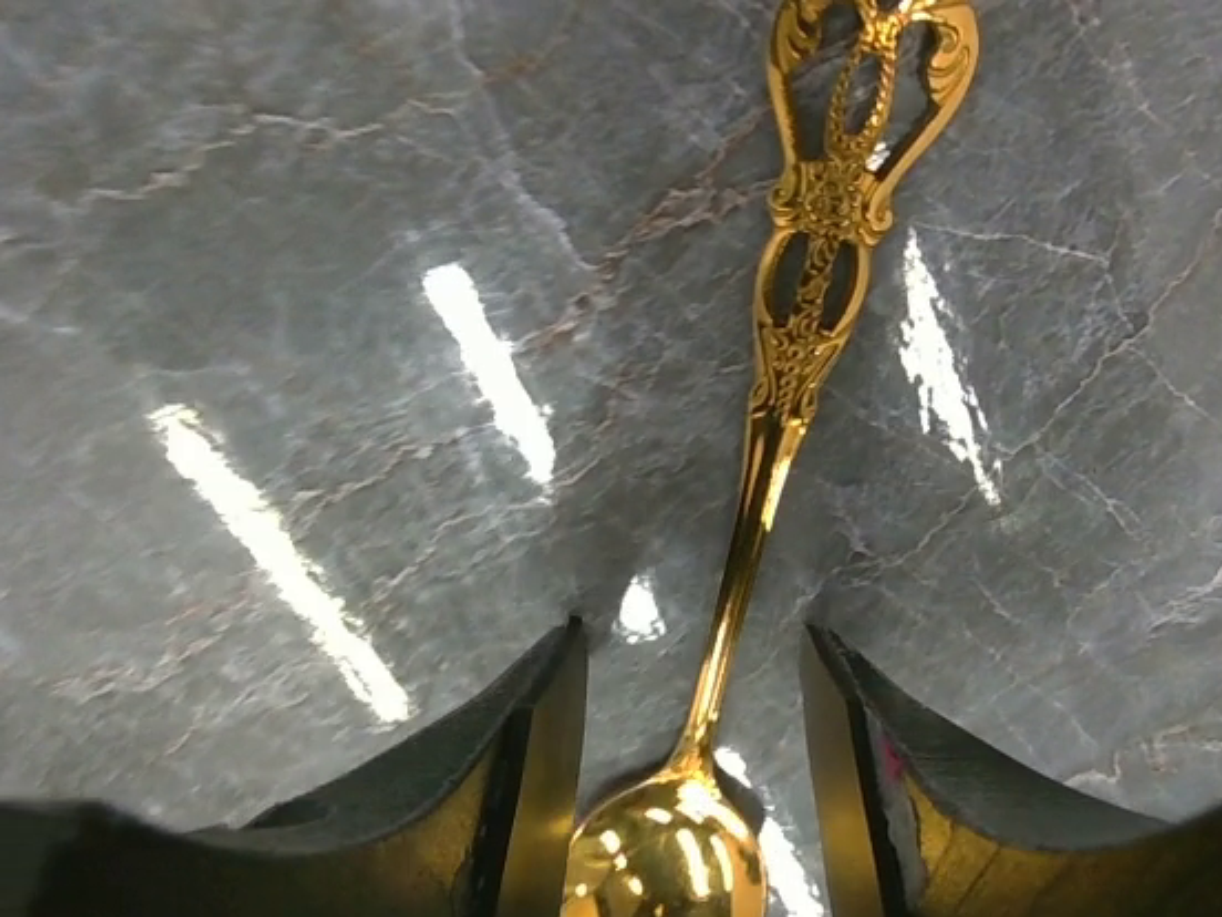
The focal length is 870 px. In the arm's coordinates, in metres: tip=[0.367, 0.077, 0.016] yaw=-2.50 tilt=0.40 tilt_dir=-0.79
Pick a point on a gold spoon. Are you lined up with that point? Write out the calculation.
Gold spoon: pixel (667, 876)
Where the gripper would land: (694, 642)
Offset right in the image ≈ -0.004 m
Offset up in the image ≈ -0.041 m
Image right, in the arm's axes = (cos(yaw), sin(yaw)) = (cos(-2.50), sin(-2.50)) = (-0.801, -0.598)
Image up, in the arm's axes = (-sin(yaw), cos(yaw)) = (0.598, -0.801)
Move = offset right · image right + offset up · image up = -0.004 · (-0.801, -0.598) + (-0.041) · (0.598, -0.801) = (-0.021, 0.035) m
New position = tip + move = (0.367, 0.077) + (-0.021, 0.035) = (0.346, 0.112) m
Length of the move = √((-0.021)² + 0.035²) = 0.041 m
Lined up (within 0.02 m)? 0.041 ≥ 0.02, so no
